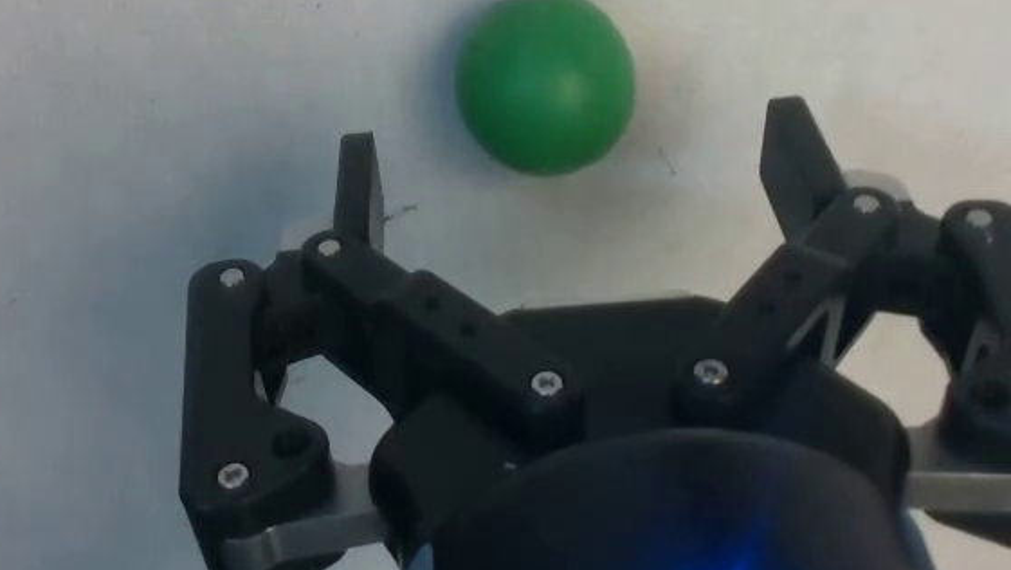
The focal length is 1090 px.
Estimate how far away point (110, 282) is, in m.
0.331
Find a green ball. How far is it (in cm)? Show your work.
Location: (545, 78)
Edges: (456, 82), (633, 82)
Apparent size = 633 - 456 = 177 px
Real size ≈ 4.2 cm
Distance = focal length × real size / apparent size = 1090 × 4.2 / 177 = 25.9 cm
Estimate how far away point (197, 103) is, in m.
0.295
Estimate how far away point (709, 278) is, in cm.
32.9
